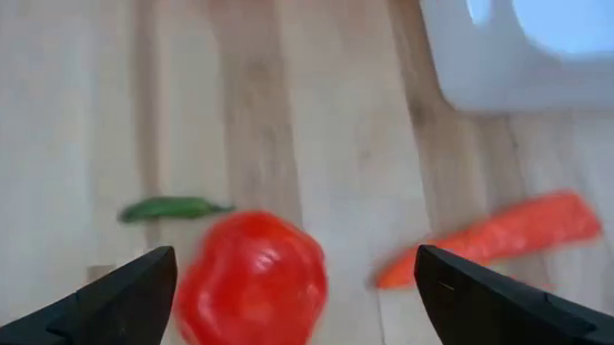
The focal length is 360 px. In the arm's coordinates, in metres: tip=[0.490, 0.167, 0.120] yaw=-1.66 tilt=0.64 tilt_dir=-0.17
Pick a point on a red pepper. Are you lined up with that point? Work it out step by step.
Red pepper: pixel (252, 291)
Where the gripper would land if it went straight down: (277, 278)
Offset right in the image ≈ -0.012 m
Offset up in the image ≈ -0.006 m
Image right, in the arm's axes = (cos(yaw), sin(yaw)) = (cos(-1.66), sin(-1.66)) = (-0.089, -0.996)
Image up, in the arm's axes = (-sin(yaw), cos(yaw)) = (0.996, -0.089)
Move = offset right × image right + offset up × image up = -0.012 × (-0.089, -0.996) + (-0.006) × (0.996, -0.089) = (-0.005, 0.012) m
New position = tip + move = (0.490, 0.167) + (-0.005, 0.012) = (0.485, 0.179) m
Distance to move = √((-0.005)² + 0.012²) = 0.013 m
Lined up (within 0.02 m)? 0.013 < 0.02, so yes
